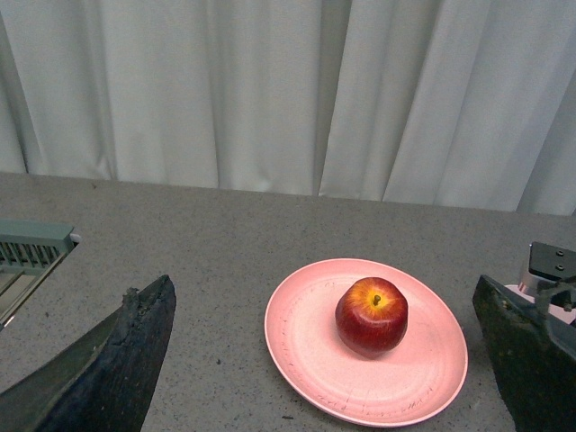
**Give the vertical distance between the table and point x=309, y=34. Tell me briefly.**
Point x=309, y=34 is 28.9 cm above the table.

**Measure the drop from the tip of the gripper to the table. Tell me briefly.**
The tool tip's height over the table is 28.1 cm.

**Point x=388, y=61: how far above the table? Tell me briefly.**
Point x=388, y=61 is 25.6 cm above the table.

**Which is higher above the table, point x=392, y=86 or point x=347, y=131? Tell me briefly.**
The one that's higher is point x=392, y=86.

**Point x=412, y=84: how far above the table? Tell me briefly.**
Point x=412, y=84 is 22.4 cm above the table.

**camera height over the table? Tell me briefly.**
The lens's height over the table is 35.2 cm.

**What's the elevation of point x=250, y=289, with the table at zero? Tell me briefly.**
Relative to the table, the height of point x=250, y=289 is 0.0 cm.

